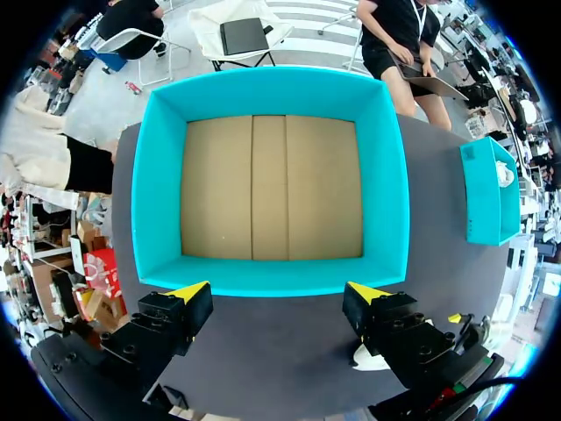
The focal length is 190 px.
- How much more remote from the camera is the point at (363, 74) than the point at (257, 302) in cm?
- The camera's distance to the point at (363, 74) is greater than its distance to the point at (257, 302) by 76.5 centimetres.
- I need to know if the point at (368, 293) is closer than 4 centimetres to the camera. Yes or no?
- No
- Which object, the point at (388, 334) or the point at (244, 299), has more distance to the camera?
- Of the point at (388, 334) and the point at (244, 299), the more remote from the camera is the point at (244, 299).
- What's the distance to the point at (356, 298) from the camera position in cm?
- Measured from the camera, the point at (356, 298) is 8.7 centimetres away.
